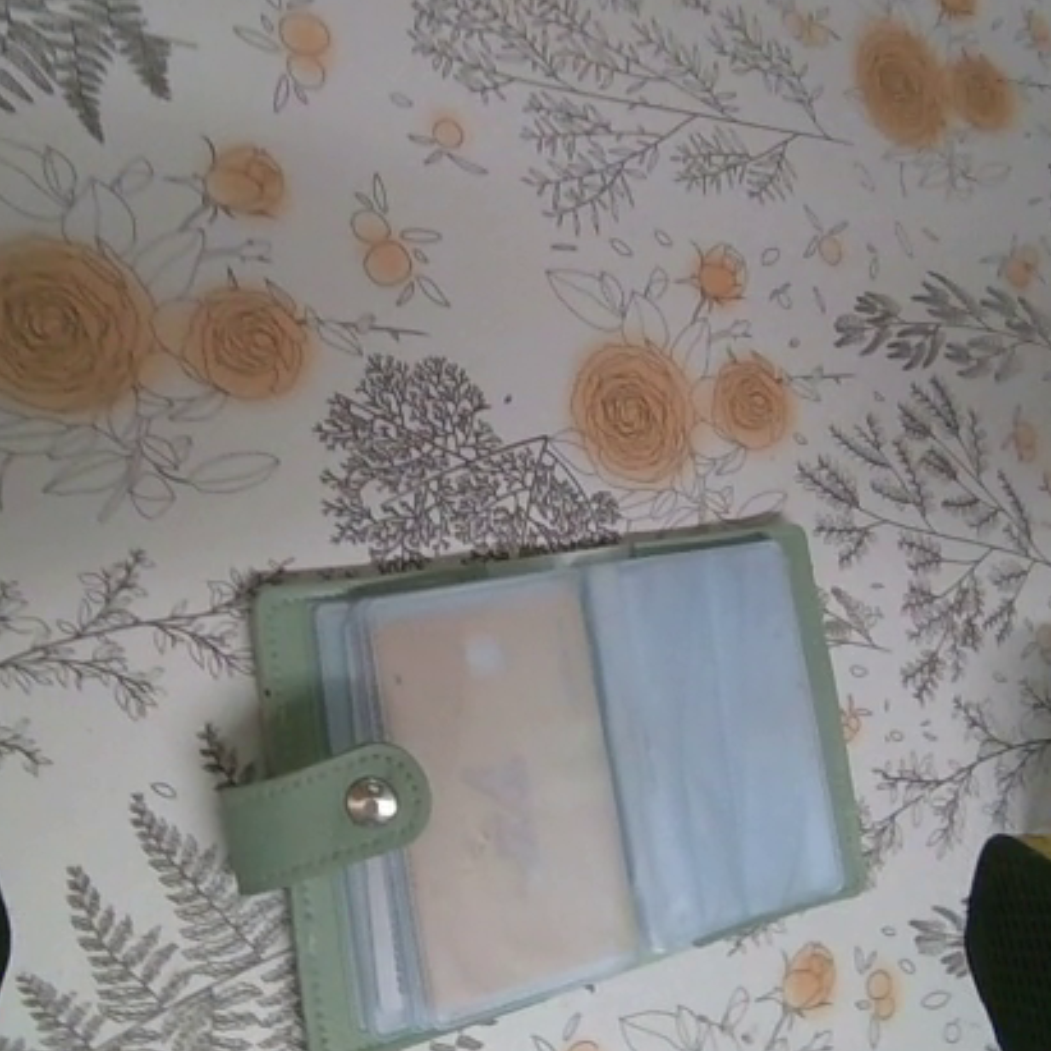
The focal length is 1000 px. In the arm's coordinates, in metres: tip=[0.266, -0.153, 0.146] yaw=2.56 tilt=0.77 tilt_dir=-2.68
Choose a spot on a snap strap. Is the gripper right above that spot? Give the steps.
Snap strap: at (328, 817)
Spot straight below the gripper: (213, 798)
Offset right in the picture ≈ 0.019 m
Offset up in the picture ≈ -0.003 m
Picture right, in the arm's axes = (cos(yaw), sin(yaw)) = (cos(2.56), sin(2.56)) = (-0.836, 0.549)
Picture up, in the arm's axes = (-sin(yaw), cos(yaw)) = (-0.549, -0.836)
Move = offset right * picture right + offset up * picture up = 0.019 * (-0.836, 0.549) + (-0.003) * (-0.549, -0.836) = (-0.014, 0.013) m
New position = tip + move = (0.266, -0.153) + (-0.014, 0.013) = (0.252, -0.140) m
Distance to move = sqrt((-0.014)^2 + 0.013^2) = 0.019 m
Lined up (within 0.02 m)? 0.019 < 0.02, so yes
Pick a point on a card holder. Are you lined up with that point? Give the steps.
Card holder: at (545, 778)
Spot straight below the gripper: (213, 798)
Offset right in the picture ≈ 0.078 m
Offset up in the picture ≈ 0.001 m
Picture right, in the arm's axes = (cos(yaw), sin(yaw)) = (cos(2.56), sin(2.56)) = (-0.836, 0.549)
Picture up, in the arm's axes = (-sin(yaw), cos(yaw)) = (-0.549, -0.836)
Move = offset right * picture right + offset up * picture up = 0.078 * (-0.836, 0.549) + 0.001 * (-0.549, -0.836) = (-0.066, 0.042) m
New position = tip + move = (0.266, -0.153) + (-0.066, 0.042) = (0.200, -0.111) m
Distance to move = sqrt((-0.066)^2 + 0.042^2) = 0.078 m
Lined up (within 0.02 m)? 0.078 >= 0.02, so no
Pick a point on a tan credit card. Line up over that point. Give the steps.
Tan credit card: at (494, 791)
Spot straight below the gripper: (213, 798)
Offset right in the picture ≈ 0.064 m
Offset up in the picture ≈ -0.001 m
Picture right, in the arm's axes = (cos(yaw), sin(yaw)) = (cos(2.56), sin(2.56)) = (-0.836, 0.549)
Picture up, in the arm's axes = (-sin(yaw), cos(yaw)) = (-0.549, -0.836)
Move = offset right * picture right + offset up * picture up = 0.064 * (-0.836, 0.549) + (-0.001) * (-0.549, -0.836) = (-0.053, 0.036) m
New position = tip + move = (0.266, -0.153) + (-0.053, 0.036) = (0.213, -0.117) m
Distance to move = sqrt((-0.053)^2 + 0.036^2) = 0.064 m
Lined up already (within 0.02 m)? 0.064 >= 0.02, so no
